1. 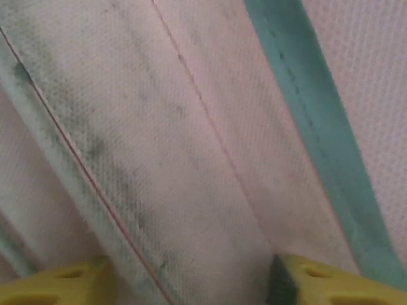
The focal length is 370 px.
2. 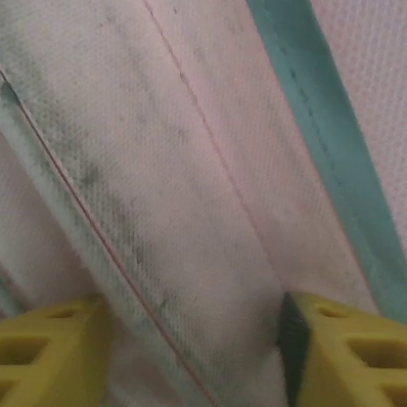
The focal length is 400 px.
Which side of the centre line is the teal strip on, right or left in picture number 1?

Right

